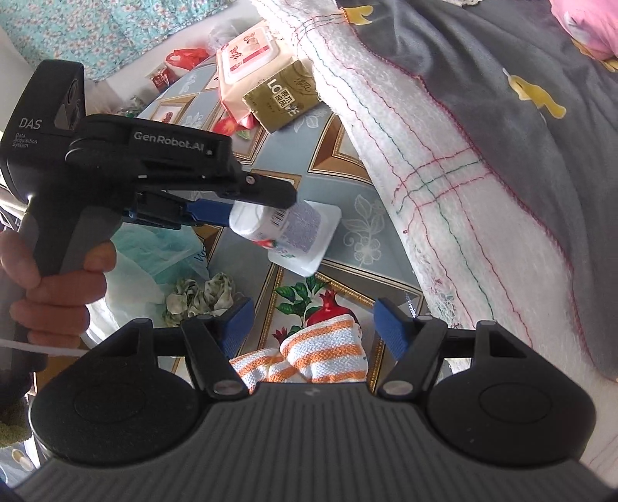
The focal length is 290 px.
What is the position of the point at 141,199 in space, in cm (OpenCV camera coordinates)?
(-12.3, -2.9, 18.0)

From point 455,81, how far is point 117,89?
208.0 centimetres

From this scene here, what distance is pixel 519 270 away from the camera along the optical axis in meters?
0.137

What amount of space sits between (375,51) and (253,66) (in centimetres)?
14.9

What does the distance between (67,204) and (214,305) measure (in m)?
0.167

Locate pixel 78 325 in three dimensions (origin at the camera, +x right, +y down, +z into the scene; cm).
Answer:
(-13.3, 4.9, 11.9)

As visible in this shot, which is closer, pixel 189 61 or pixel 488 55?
pixel 488 55

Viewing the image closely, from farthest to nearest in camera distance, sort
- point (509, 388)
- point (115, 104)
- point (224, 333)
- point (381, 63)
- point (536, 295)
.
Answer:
point (115, 104)
point (381, 63)
point (536, 295)
point (224, 333)
point (509, 388)

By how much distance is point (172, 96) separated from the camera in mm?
465

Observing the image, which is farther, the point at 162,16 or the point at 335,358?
the point at 162,16

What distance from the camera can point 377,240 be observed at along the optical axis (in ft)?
0.728

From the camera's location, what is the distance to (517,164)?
0.512ft

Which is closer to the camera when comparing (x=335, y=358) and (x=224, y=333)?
(x=224, y=333)

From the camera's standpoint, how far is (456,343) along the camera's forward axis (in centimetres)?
8.2

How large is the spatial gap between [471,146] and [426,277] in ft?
0.311

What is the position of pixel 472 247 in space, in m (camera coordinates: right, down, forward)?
(0.094, 0.005, 0.151)

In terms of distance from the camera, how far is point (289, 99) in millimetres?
278

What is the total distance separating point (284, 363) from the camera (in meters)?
0.179

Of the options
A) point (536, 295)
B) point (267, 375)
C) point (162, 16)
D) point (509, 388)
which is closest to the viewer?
point (509, 388)

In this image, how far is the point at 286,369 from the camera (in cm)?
17.5

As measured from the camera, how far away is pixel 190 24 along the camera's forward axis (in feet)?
4.141

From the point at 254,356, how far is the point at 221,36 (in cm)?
171.1

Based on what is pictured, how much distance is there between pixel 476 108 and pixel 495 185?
6.8cm
